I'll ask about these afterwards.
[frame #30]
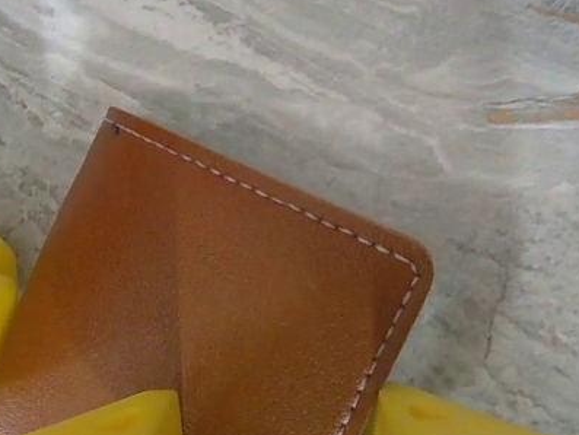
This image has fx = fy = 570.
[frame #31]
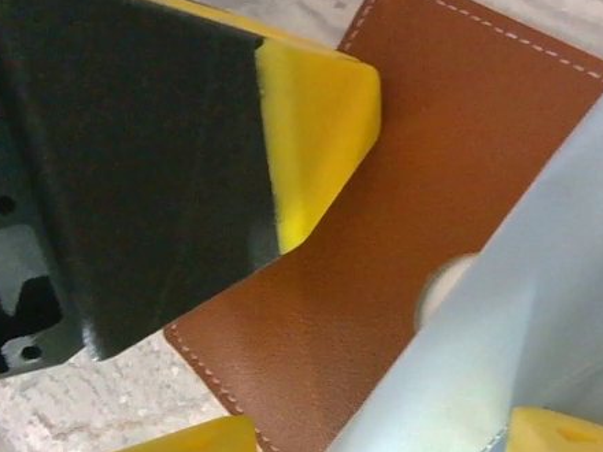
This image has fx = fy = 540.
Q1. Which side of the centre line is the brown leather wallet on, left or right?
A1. Right.

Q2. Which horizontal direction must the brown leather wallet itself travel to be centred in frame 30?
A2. Right.

